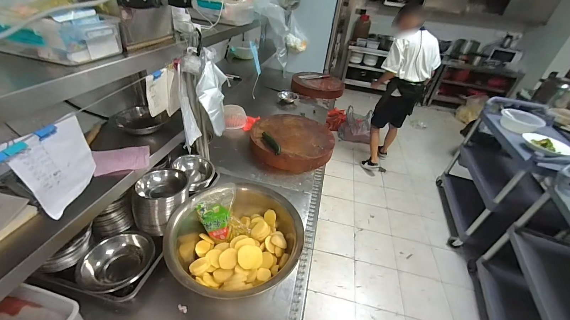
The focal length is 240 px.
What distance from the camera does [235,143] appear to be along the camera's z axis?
1435 mm

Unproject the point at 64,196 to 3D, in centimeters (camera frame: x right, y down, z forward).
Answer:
(-48.5, 8.0, 53.9)

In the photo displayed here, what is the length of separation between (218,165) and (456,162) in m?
2.357

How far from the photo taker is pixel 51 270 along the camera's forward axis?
0.681 metres

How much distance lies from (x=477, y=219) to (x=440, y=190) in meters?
0.730

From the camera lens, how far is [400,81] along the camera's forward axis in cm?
226.0

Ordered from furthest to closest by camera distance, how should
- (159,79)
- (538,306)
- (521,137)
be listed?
1. (521,137)
2. (538,306)
3. (159,79)

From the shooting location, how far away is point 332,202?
2.212m

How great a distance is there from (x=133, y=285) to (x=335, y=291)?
1215mm

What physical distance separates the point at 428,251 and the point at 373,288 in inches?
24.84

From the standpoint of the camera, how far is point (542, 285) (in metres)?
1.166

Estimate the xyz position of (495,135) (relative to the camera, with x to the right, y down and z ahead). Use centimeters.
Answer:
(173.5, -20.3, 201.5)

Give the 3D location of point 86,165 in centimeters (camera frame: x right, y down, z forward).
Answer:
(-46.9, 1.2, 57.7)

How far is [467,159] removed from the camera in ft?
7.428

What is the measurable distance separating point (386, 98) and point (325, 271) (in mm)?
1680

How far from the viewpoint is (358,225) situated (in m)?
1.994

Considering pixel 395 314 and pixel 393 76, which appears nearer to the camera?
pixel 395 314

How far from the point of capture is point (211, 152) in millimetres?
1280

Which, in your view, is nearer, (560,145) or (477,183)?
(560,145)

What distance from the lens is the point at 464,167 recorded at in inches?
92.74

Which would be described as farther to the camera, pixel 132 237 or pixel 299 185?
pixel 299 185

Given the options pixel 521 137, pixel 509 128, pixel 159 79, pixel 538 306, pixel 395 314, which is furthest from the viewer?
pixel 509 128

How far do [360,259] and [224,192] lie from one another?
4.276 ft
